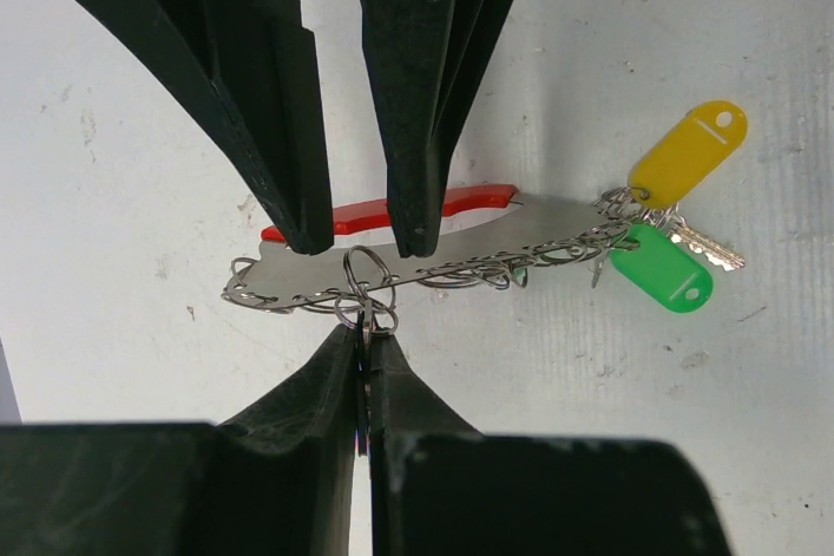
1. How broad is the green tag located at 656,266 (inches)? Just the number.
0.9
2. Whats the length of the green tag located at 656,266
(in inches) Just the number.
1.4
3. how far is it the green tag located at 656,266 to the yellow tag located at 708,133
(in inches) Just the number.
2.2
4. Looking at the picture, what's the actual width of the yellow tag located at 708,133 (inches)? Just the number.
0.9
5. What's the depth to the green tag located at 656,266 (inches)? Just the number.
8.5
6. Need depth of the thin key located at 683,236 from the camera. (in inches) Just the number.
8.4
